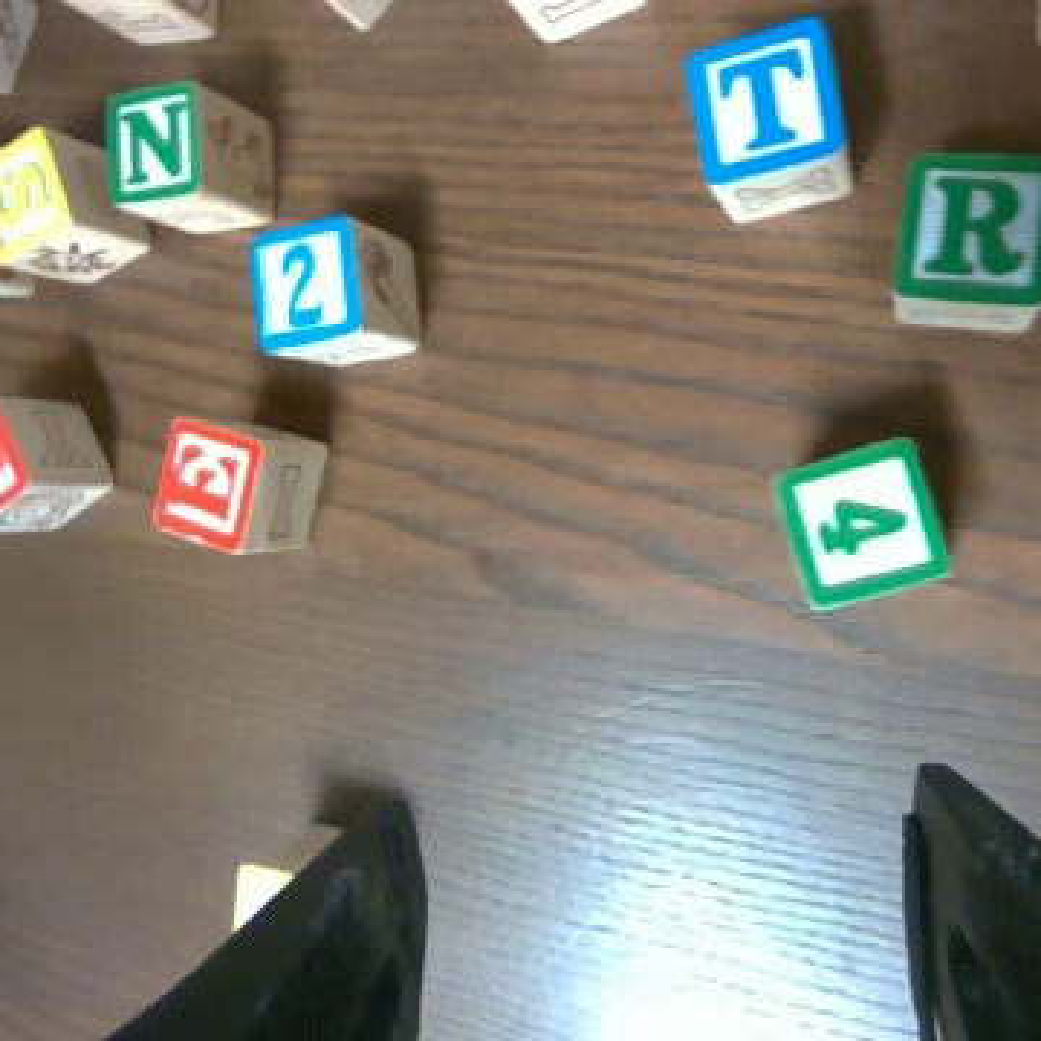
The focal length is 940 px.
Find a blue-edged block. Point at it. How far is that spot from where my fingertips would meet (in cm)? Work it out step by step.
Where the fingertips would meet: pixel (636, 860), depth: about 9.5 cm
Blue-edged block: pixel (759, 76), depth: about 19.8 cm
Ahead = object depth - fingertip depth = 19.8 - 9.5 = 10.3 cm
Right of the fingertips: about 2.6 cm
Down from the fingertips: about -12.8 cm
Total distance = sqrt(ahead^2 + right^2 + down^2) = sqrt(10.3^2 + 2.6^2 + (-12.8)^2) = 16.6 cm
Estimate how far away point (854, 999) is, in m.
0.229
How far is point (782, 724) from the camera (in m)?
0.232
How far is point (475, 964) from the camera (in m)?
0.259
